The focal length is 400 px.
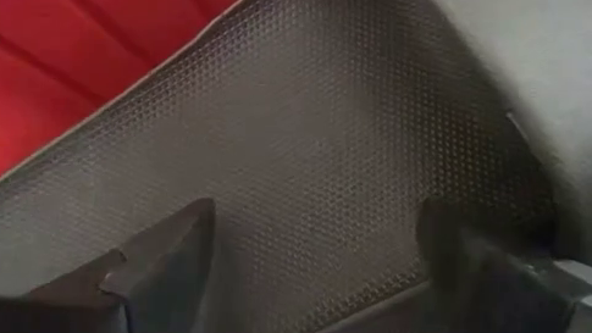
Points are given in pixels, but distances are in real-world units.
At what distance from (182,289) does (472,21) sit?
0.082 meters

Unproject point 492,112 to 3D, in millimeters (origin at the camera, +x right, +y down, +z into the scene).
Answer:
(54, -15, 110)

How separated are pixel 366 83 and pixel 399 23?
2.0cm

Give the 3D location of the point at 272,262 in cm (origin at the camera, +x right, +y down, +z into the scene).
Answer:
(-0.7, 2.8, 11.9)

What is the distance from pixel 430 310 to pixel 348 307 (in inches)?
0.86

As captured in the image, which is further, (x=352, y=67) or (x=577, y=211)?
(x=352, y=67)

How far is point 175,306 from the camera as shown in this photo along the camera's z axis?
0.269 feet

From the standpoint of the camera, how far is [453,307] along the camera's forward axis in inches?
3.67

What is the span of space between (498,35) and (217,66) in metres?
0.081

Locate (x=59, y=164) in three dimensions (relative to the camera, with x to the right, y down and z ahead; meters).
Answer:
(-0.081, -0.001, 0.133)

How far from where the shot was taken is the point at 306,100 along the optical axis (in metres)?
0.121

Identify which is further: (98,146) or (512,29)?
(98,146)

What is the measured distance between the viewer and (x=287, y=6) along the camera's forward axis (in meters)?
0.124

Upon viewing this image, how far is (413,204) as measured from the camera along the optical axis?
0.369 feet

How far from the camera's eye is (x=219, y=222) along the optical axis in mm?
123

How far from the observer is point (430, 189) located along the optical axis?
0.368 feet

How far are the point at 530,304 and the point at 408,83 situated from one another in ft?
0.219

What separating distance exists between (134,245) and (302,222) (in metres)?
0.052

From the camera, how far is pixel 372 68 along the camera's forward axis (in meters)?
0.118

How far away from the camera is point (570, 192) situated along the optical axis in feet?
0.259
